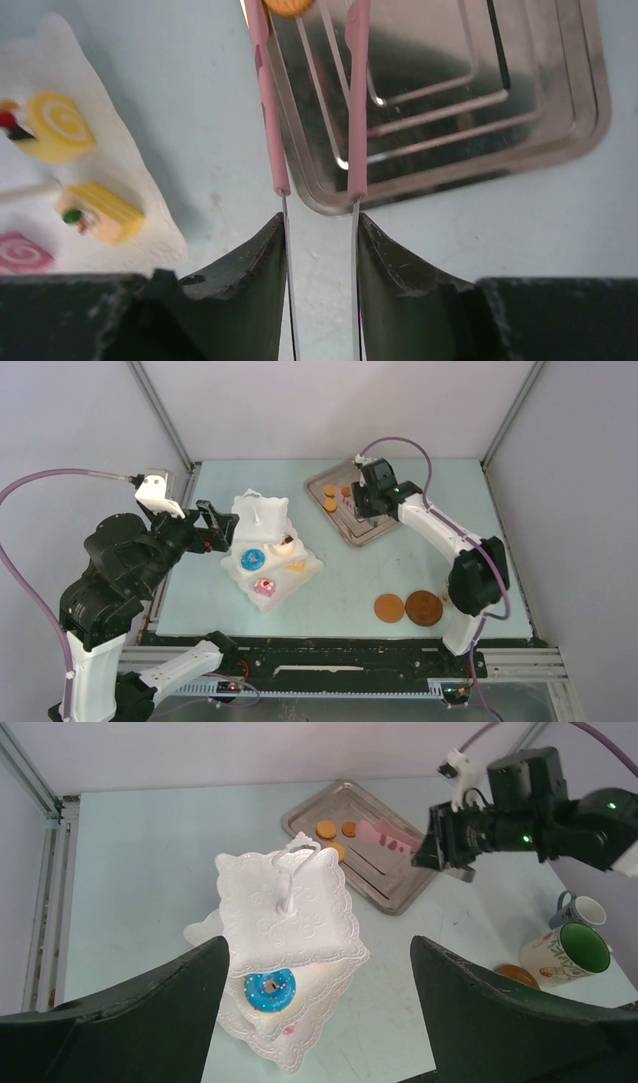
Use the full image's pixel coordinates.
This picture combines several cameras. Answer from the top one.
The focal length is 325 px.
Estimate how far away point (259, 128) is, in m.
0.295
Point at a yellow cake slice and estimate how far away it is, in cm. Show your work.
Position in the image: (101, 212)
Endpoints: (86, 233), (113, 193)
Size in the image = √((113 - 86)² + (233 - 193)²) = 48 px
Real size ≈ 4.3 cm
Distance from the camera = focal length · real size / size in the image = 325 · 4.3 / 48 = 29.1 cm
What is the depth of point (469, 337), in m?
0.040
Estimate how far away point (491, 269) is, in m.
0.291
